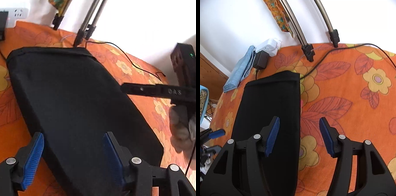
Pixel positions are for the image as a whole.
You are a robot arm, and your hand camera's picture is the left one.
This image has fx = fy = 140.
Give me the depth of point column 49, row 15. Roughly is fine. 0.32 m.
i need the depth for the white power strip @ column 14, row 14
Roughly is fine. 0.22 m.
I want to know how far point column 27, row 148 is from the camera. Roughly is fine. 0.08 m.
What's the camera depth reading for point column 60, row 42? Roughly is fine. 0.32 m.
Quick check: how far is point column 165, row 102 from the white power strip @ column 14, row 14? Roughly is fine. 0.56 m.
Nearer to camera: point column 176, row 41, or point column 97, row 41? Point column 97, row 41.
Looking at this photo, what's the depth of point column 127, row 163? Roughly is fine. 0.08 m.
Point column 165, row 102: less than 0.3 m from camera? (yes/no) No.
